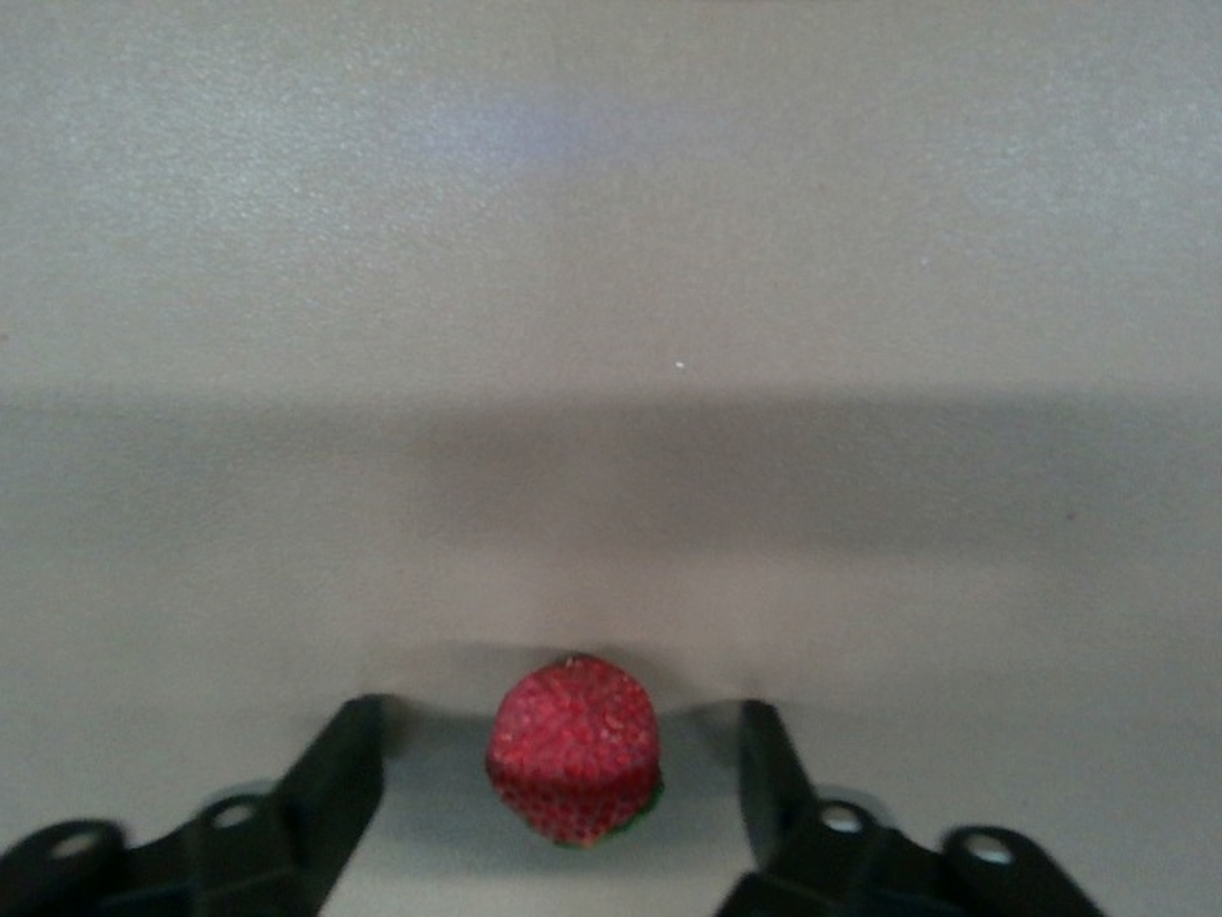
[request] need width of the red strawberry at (575, 730)
In mm, please.
[reply] 32 millimetres
